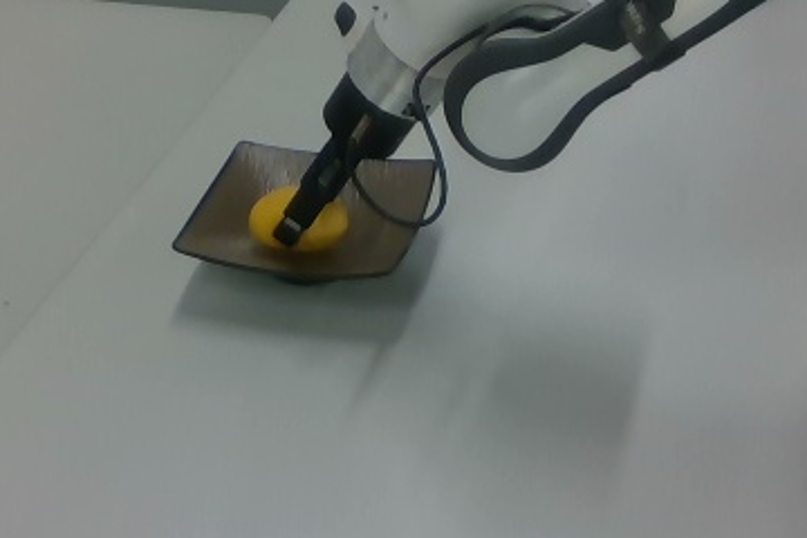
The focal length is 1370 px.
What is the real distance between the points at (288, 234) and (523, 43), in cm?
32.0
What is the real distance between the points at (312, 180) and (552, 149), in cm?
23.0
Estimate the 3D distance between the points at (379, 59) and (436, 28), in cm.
5.7
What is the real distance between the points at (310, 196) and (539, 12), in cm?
25.1
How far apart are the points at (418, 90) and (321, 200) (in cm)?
12.8
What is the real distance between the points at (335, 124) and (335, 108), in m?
0.013
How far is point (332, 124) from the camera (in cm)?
116.6
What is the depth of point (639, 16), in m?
0.937
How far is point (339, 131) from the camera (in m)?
1.162
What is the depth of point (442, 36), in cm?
107.4
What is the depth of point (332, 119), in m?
1.165
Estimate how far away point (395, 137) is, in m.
1.160
